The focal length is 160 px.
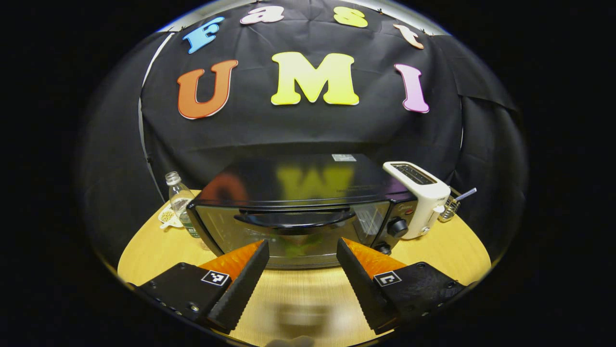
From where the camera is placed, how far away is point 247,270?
0.281ft

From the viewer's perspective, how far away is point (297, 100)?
1.632 ft

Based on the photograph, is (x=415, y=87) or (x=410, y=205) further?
(x=415, y=87)

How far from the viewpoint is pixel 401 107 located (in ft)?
1.671

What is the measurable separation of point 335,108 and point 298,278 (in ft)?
1.959

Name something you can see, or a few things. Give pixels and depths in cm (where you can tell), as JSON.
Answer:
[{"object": "small dish", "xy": [168, 217]}, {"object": "wooden table", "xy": [452, 250]}, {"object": "door handle", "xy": [294, 219], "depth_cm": 15.1}, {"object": "small glass jar", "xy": [450, 205]}, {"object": "plastic bottle", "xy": [180, 202], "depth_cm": 20.7}, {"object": "white toaster", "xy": [431, 204], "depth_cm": 23.1}]

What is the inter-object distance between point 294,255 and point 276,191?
0.389 ft

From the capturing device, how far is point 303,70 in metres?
0.455

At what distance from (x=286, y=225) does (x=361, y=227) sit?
0.341 feet

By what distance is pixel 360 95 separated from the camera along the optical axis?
503mm

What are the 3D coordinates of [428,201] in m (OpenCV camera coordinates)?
(0.242, 0.053, 0.230)

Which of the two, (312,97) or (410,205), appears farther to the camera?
(312,97)

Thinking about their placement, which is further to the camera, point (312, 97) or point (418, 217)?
point (312, 97)

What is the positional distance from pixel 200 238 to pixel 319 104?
0.595 m

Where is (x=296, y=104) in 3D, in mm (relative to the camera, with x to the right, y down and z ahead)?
(-37, -302, 502)

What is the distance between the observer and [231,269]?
0.082m

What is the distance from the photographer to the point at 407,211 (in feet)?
0.572

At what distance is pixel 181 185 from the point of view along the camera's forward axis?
0.216 metres
